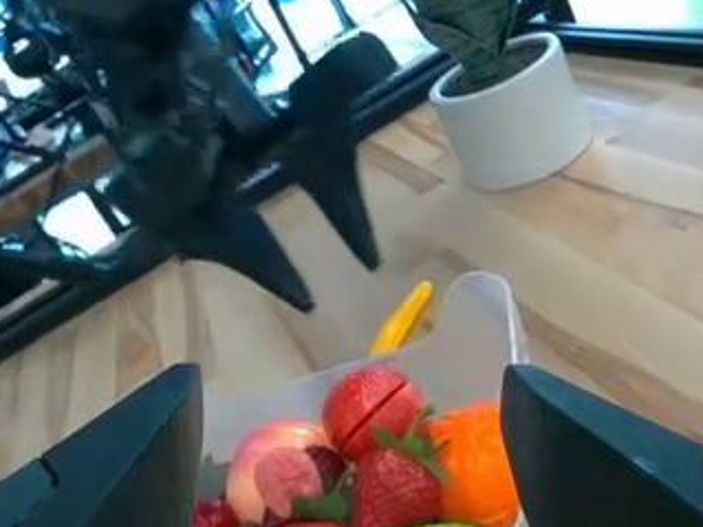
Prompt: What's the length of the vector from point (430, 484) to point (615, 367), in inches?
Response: Just about 4.5 inches.

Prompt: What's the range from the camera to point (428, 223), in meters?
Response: About 0.532 meters from the camera.

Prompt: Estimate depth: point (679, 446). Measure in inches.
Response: I'd estimate 3.1 inches.

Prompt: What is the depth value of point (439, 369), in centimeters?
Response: I'd estimate 32.8 centimeters.

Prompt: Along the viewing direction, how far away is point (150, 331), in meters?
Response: About 0.608 meters.

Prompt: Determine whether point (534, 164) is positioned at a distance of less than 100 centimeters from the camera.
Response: yes

